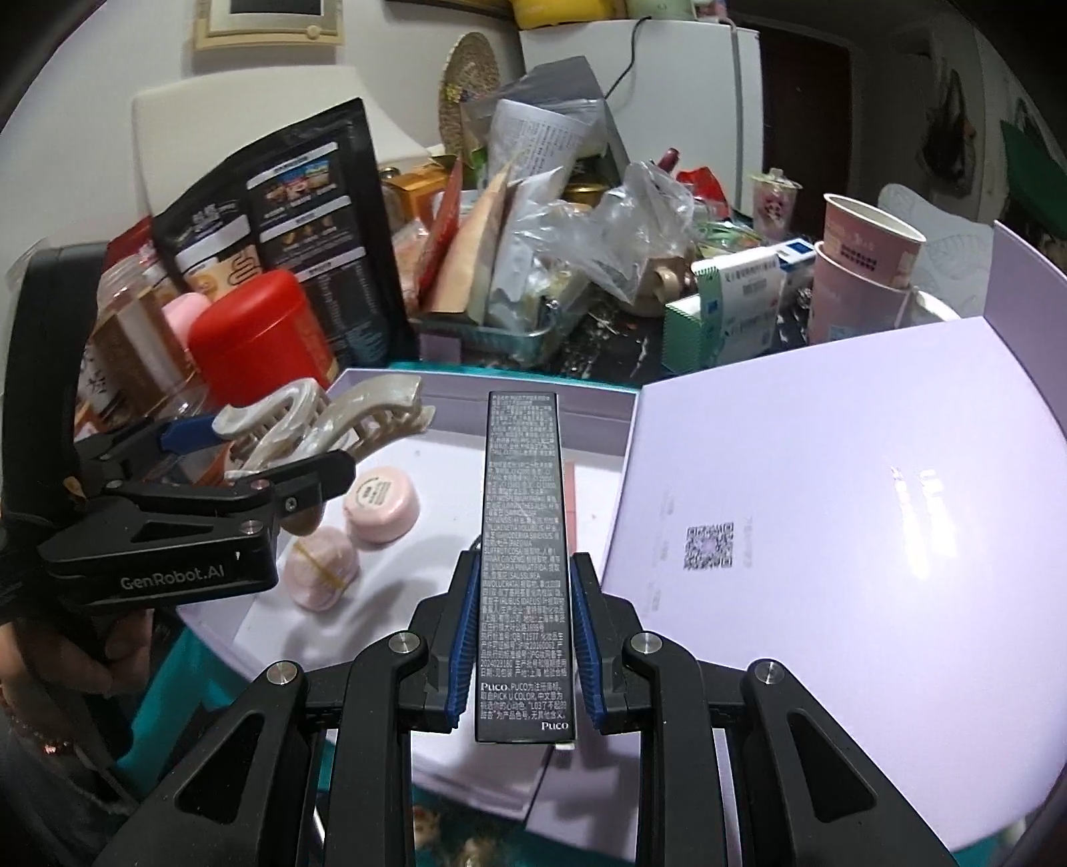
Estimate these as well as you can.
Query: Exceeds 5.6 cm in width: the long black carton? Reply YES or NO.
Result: NO.
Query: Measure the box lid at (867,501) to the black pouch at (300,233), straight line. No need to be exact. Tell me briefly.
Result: About 41 cm, straight-line.
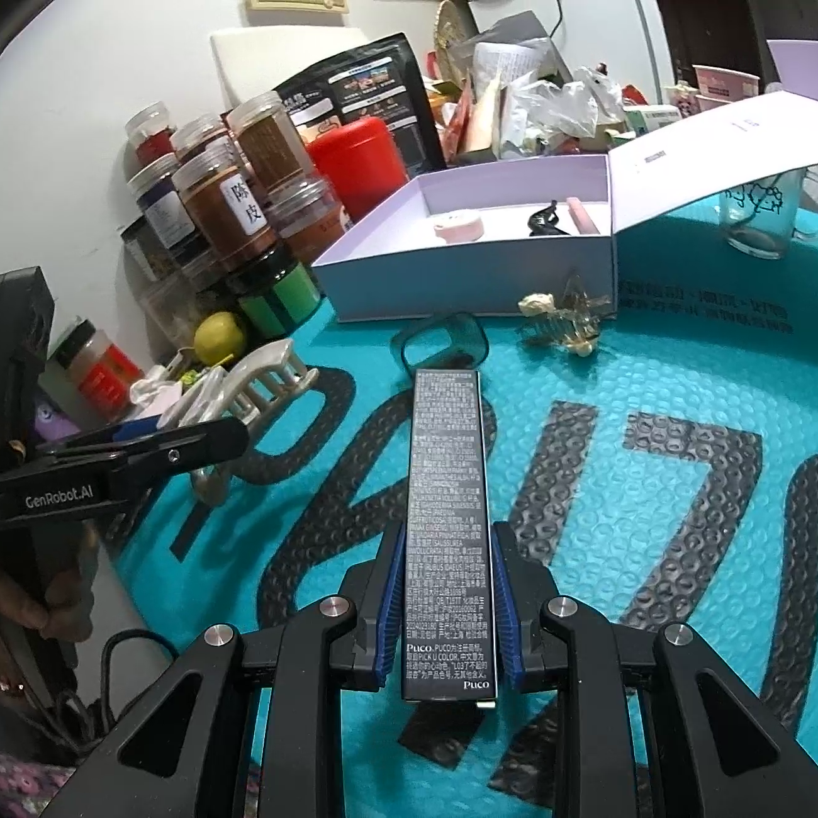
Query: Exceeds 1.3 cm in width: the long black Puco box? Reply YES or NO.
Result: YES.
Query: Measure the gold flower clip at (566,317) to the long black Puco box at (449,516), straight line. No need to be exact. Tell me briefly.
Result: About 13 cm, straight-line.
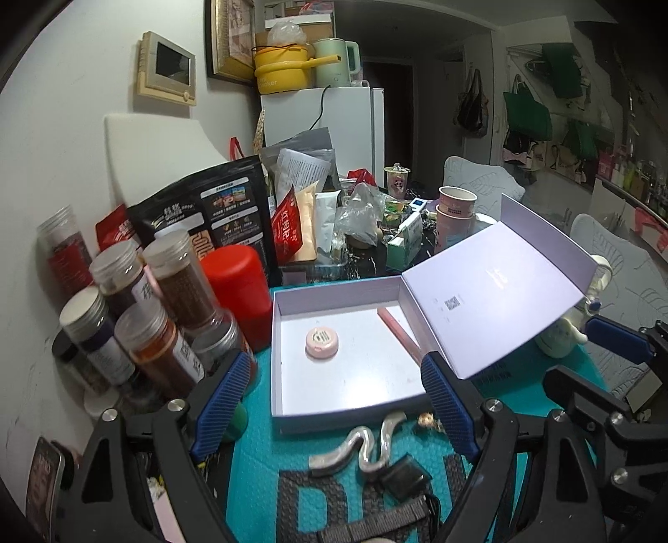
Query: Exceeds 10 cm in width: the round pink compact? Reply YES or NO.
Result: NO.
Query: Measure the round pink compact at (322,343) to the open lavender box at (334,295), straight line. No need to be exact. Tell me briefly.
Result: About 10 cm, straight-line.
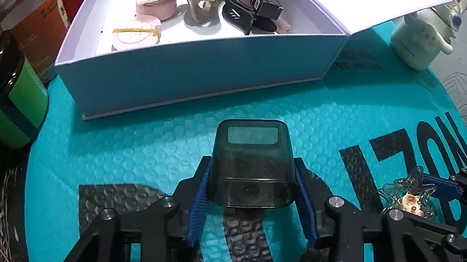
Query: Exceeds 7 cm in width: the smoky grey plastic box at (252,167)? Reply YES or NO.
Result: NO.
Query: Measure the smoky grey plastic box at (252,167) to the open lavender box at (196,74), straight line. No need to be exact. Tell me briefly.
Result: About 8 cm, straight-line.
